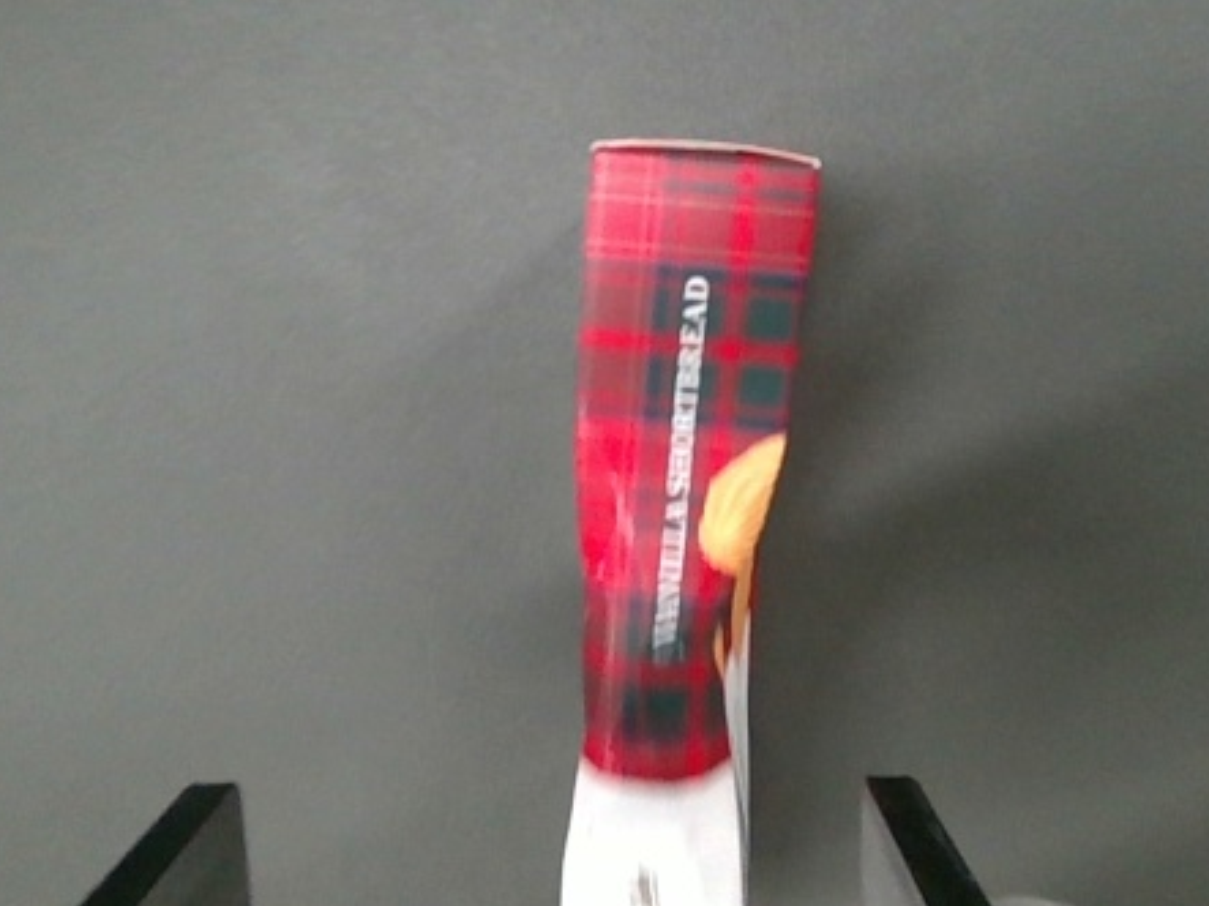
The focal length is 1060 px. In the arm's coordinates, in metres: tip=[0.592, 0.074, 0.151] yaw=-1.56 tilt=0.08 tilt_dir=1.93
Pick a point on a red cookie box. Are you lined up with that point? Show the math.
Red cookie box: pixel (694, 492)
Going straight down, the gripper lands at: (580, 664)
Offset right in the image ~ 0.022 m
Offset up in the image ~ 0.037 m
Image right, in the arm's axes = (cos(yaw), sin(yaw)) = (cos(-1.56), sin(-1.56)) = (0.011, -1.000)
Image up, in the arm's axes = (-sin(yaw), cos(yaw)) = (1.000, 0.011)
Move = offset right * image right + offset up * image up = 0.022 * (0.011, -1.000) + 0.037 * (1.000, 0.011) = (0.037, -0.022) m
Goal = tip + move = (0.592, 0.074) + (0.037, -0.022) = (0.629, 0.052) m
Length of the move = sqrt(0.037**2 + (-0.022)**2) = 0.043 m
Lined up (within 0.02 m)? 0.043 >= 0.02, so no
